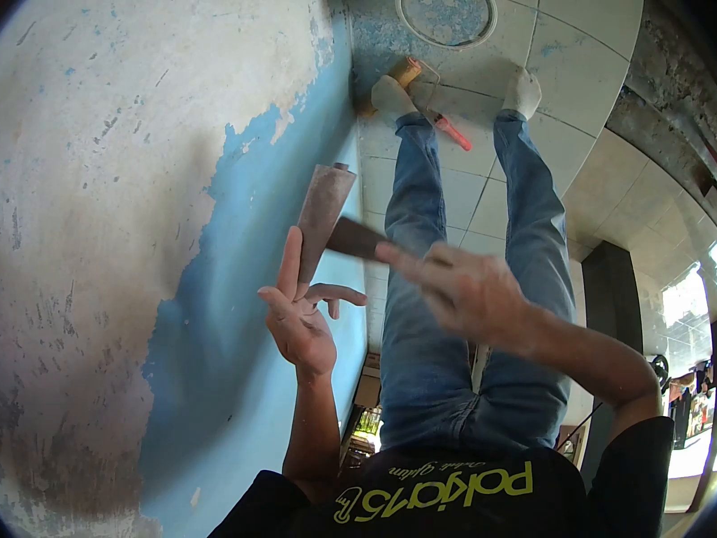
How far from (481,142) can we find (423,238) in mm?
484

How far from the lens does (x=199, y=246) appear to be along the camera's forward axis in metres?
0.31

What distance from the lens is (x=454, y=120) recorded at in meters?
0.70

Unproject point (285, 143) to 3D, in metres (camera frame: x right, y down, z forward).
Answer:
(-0.125, -0.222, 0.438)

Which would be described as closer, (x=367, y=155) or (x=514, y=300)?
(x=514, y=300)

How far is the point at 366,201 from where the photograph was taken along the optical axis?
1.14m

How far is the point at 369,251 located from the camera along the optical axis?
0.846 ft

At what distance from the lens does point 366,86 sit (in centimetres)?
67.5

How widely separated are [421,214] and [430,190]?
8.0 centimetres

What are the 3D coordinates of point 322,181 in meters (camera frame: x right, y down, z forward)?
(-0.028, -0.070, 0.214)

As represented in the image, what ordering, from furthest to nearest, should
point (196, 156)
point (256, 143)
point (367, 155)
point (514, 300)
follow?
point (367, 155)
point (256, 143)
point (196, 156)
point (514, 300)

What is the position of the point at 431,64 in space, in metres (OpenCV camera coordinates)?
(0.200, -0.548, 0.569)

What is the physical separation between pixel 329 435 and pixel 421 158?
1.950ft

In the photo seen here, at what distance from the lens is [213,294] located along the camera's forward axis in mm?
357

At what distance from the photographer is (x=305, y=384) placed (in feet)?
0.89

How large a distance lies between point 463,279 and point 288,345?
0.16 m

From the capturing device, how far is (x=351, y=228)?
26.2 centimetres

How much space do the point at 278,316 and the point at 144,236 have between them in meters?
0.17

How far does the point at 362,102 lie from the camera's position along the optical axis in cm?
71.4

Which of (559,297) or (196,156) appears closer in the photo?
(196,156)

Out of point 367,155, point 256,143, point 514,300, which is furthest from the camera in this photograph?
point 367,155

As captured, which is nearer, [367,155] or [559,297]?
[559,297]

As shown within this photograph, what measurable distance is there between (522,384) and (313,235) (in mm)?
372
